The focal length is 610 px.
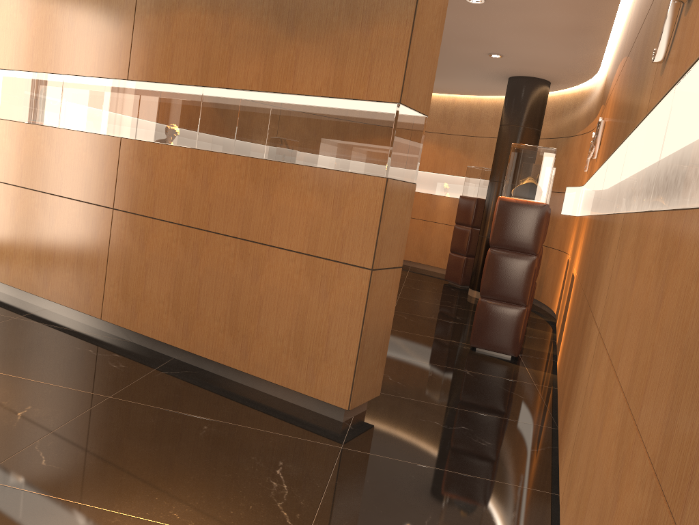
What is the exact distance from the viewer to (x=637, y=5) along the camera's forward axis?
448 centimetres

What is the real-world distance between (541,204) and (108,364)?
3.89m

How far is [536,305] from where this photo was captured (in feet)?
30.9

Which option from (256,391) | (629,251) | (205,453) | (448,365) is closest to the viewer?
(629,251)

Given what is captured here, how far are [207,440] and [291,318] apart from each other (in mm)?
901

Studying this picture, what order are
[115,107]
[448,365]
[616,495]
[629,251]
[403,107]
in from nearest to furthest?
[616,495] < [629,251] < [403,107] < [115,107] < [448,365]

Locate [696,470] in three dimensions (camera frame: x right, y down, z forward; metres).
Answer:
(0.52, 0.31, 0.91)

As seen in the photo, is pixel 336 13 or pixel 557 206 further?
pixel 557 206

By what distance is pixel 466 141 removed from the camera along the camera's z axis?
11.1 m

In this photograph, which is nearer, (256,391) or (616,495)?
(616,495)

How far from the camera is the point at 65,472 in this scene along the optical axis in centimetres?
256

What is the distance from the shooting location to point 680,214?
4.63 feet

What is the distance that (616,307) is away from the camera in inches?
86.8

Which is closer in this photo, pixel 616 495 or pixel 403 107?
pixel 616 495

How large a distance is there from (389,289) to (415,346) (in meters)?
2.13

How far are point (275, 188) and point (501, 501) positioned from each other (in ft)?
7.01

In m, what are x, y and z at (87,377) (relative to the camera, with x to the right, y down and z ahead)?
(-1.57, 0.69, 3.62)

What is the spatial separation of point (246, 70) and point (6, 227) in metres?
2.71

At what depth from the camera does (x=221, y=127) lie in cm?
388

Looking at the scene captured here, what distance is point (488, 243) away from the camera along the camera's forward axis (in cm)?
907

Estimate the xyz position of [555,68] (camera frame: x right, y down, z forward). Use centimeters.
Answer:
(271, -255, 796)

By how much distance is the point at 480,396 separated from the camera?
14.7ft

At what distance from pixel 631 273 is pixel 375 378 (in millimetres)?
1994
